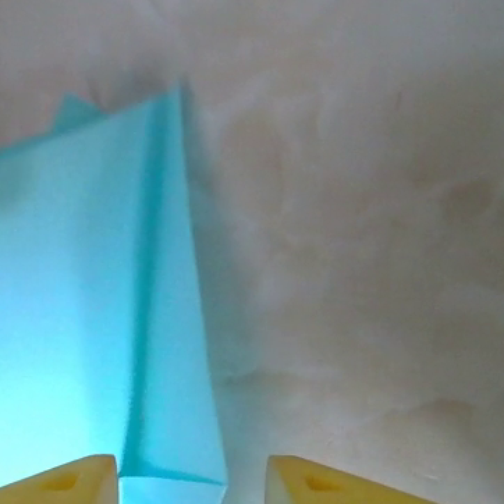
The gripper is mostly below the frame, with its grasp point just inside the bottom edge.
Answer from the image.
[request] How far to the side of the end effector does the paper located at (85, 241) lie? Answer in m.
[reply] 0.027 metres to the left
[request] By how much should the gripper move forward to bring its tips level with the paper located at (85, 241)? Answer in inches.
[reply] 2.5 inches
